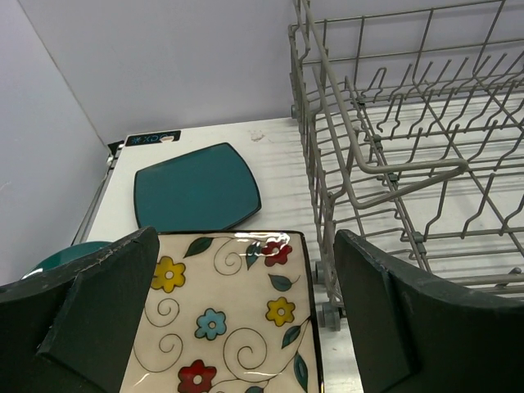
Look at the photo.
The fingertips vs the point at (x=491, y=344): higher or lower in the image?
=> higher
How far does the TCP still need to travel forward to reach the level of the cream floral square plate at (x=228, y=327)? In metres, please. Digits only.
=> 0.034
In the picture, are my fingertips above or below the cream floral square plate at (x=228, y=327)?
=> above
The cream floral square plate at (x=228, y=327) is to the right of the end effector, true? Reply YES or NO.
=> NO
